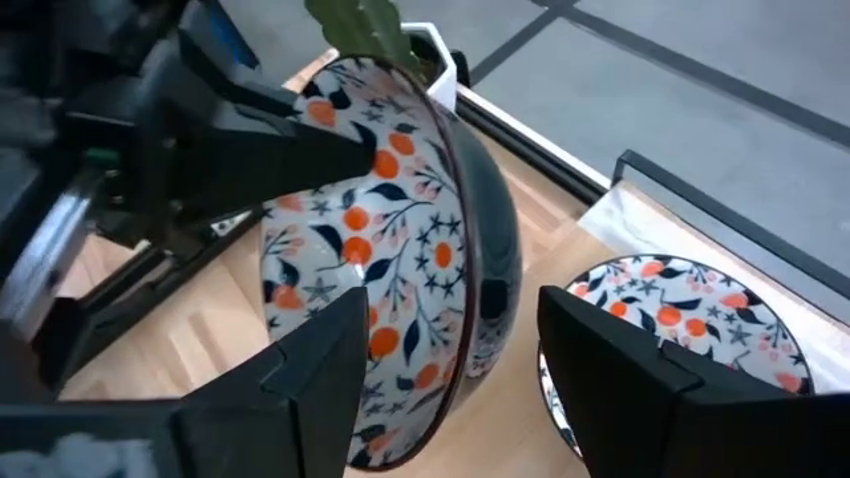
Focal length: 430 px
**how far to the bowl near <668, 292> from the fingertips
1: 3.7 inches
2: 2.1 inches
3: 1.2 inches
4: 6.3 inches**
4: 6.3 inches

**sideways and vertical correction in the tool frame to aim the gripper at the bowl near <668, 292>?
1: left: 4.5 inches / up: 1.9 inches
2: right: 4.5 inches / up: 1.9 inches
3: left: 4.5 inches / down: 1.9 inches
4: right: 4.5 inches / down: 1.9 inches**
4: right: 4.5 inches / down: 1.9 inches

